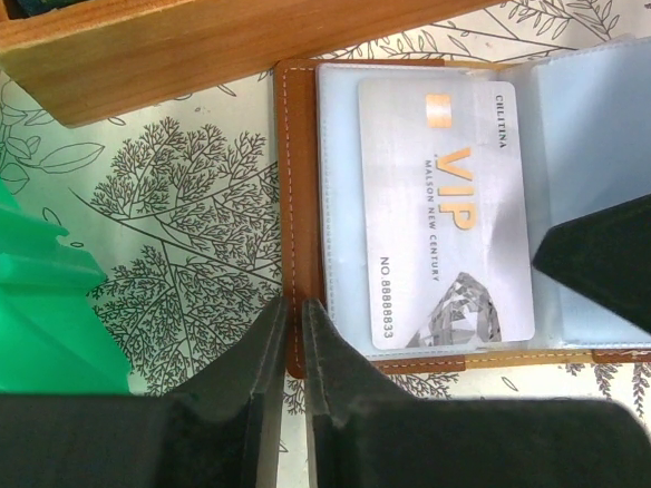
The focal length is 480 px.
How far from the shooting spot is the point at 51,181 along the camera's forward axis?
14.7 cm

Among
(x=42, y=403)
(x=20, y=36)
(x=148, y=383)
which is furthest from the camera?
(x=148, y=383)

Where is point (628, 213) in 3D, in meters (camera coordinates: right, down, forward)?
(0.071, -0.007, 0.115)

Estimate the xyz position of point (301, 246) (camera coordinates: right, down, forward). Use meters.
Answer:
(-0.008, 0.001, 0.151)

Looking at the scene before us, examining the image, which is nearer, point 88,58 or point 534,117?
point 88,58

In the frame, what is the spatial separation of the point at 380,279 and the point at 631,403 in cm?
10.0

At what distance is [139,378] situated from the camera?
0.474ft

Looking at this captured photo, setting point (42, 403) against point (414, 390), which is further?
point (414, 390)

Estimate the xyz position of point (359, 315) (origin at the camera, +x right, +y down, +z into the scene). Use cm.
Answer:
(1.0, 2.2, 14.6)

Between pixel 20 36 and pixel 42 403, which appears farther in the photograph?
pixel 20 36

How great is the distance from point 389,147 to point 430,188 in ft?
0.060

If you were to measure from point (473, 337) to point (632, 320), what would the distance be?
45 mm

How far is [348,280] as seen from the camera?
0.483 feet

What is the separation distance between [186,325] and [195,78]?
0.077 metres

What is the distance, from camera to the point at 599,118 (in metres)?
0.149

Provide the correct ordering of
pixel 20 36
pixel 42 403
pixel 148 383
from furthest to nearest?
pixel 148 383
pixel 20 36
pixel 42 403

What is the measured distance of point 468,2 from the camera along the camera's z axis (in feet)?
0.543

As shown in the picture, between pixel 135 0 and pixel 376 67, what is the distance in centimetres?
7.7

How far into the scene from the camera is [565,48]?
17.9 cm

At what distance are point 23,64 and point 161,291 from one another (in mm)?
72

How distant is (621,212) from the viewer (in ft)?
0.382

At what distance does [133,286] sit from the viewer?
14.7 cm

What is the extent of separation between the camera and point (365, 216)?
149mm
